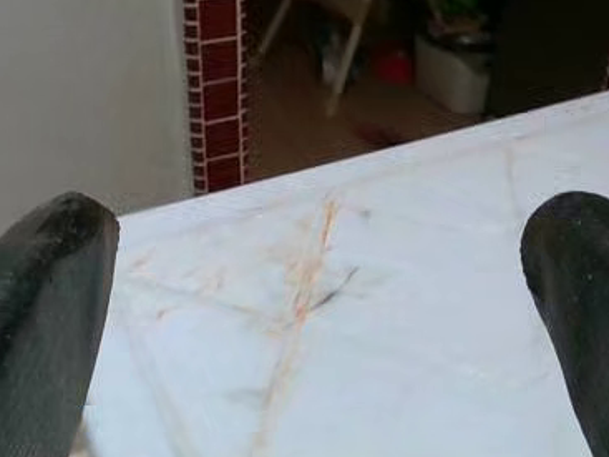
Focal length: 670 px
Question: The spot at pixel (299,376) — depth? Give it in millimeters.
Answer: Somewhere near 297 mm.

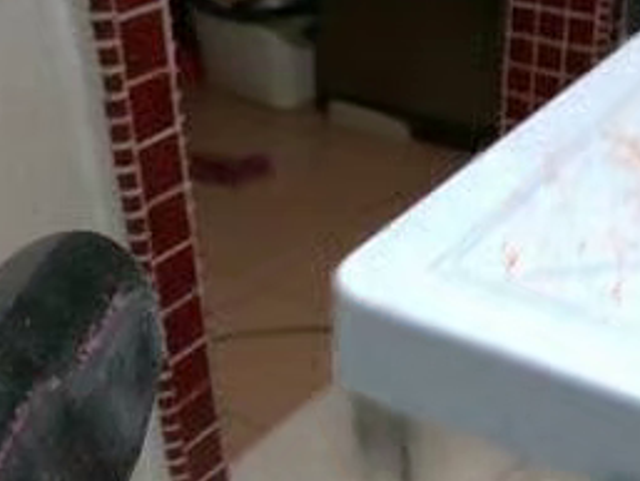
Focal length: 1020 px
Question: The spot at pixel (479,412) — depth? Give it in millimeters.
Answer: Somewhere near 346 mm.

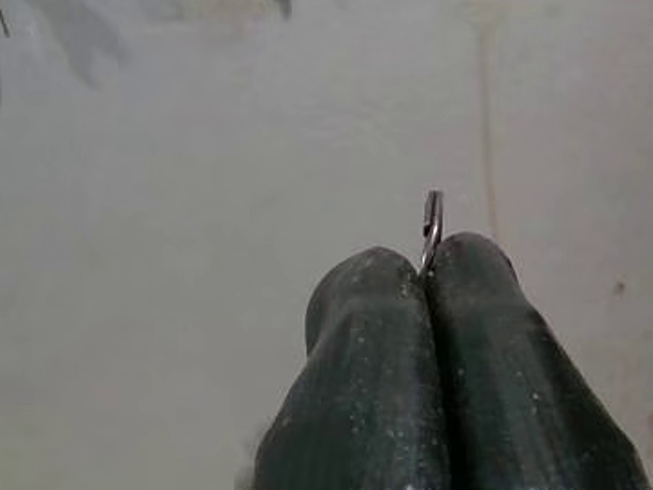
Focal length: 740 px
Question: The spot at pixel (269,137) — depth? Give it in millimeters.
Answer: Somewhere near 681 mm.

